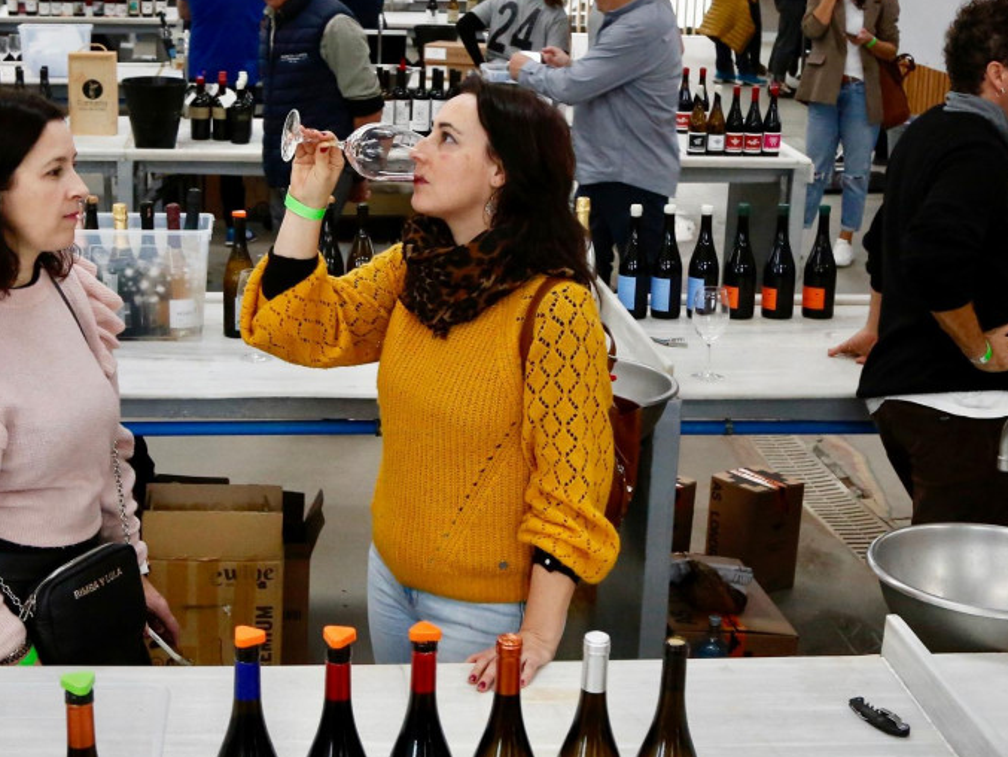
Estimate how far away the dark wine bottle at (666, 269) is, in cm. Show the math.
Edge pixels: (671, 206), (663, 319)
Real span ≈ 27.5 cm
Span in the image = √((671 - 663)² + (319 - 206)²) = 113 px
Focal length ≈ 1590 px
Depth = focal length × real span / span in the image = 1590 × 27.5 / 113 = 386.9 cm
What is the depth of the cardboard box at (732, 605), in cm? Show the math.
Edge pixels: (668, 632), (797, 633)
Real span ≈ 28.0 cm
Span in the image = √((797 - 668)² + (633 - 632)²) = 129 px
Depth = focal length × real span / span in the image = 1590 × 28.0 / 129 = 345.1 cm
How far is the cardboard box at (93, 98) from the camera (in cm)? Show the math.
Edge pixels: (93, 48), (93, 136)
Real span ≈ 32.3 cm
Span in the image = 136 - 48 = 88 px
Depth = focal length × real span / span in the image = 1590 × 32.3 / 88 = 583.6 cm
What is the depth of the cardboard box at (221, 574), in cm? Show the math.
Edge pixels: (213, 483), (213, 665)
Real span ≈ 36.3 cm
Span in the image = 665 - 483 = 182 px
Depth = focal length × real span / span in the image = 1590 × 36.3 / 182 = 317.1 cm
